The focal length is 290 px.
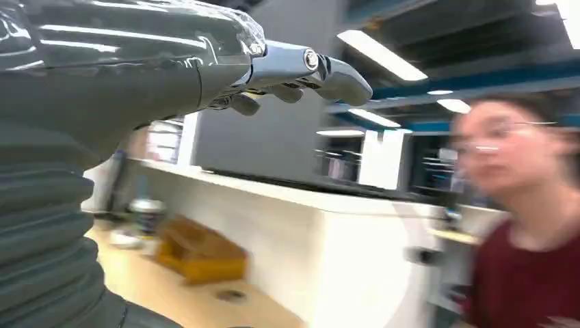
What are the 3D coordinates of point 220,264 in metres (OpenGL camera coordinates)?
(-0.169, -0.226, -0.665)

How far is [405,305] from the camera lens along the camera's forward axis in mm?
335

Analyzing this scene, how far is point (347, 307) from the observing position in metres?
0.290

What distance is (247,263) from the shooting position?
2.314ft

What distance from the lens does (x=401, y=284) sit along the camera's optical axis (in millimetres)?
331

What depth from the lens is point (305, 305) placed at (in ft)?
1.827

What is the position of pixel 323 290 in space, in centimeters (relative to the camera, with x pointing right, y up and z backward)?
(2.7, -11.9, -27.8)

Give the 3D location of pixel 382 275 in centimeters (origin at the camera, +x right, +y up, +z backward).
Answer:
(9.5, -11.9, -31.5)

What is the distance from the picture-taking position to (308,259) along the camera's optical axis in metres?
0.565

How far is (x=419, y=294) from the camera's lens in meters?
0.349

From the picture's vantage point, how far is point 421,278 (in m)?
0.348

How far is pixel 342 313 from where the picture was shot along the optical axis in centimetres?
28.7
